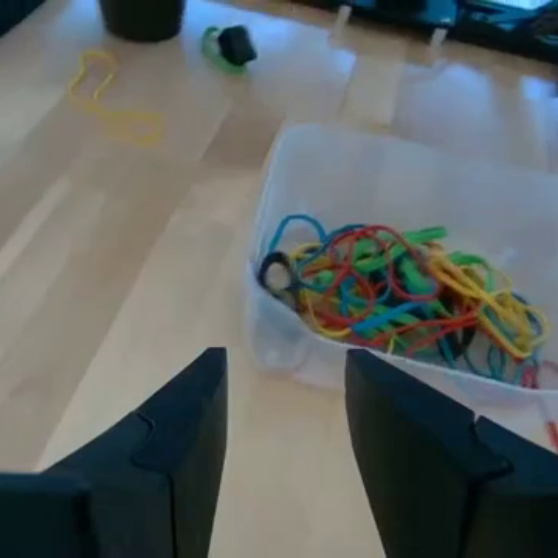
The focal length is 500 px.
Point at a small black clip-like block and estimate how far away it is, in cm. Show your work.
Pixel: (236, 45)
Edges: (228, 28), (243, 64)
Size in pixels = √((243 − 228)² + (64 − 28)²) = 39 px
Actual size ≈ 3.6 cm
Distance = focal length × actual size / size in pixels = 500 × 3.6 / 39 = 46.2 cm
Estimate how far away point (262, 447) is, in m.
0.27
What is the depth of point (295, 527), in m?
0.25
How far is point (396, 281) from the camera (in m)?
0.30
